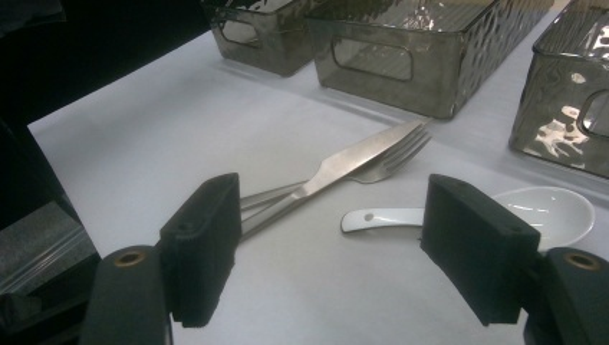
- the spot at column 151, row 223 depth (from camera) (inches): 10.1
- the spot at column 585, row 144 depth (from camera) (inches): 7.4
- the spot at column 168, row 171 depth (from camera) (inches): 11.8
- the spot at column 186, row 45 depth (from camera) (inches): 21.0
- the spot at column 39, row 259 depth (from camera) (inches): 45.4
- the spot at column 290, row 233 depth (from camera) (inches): 8.6
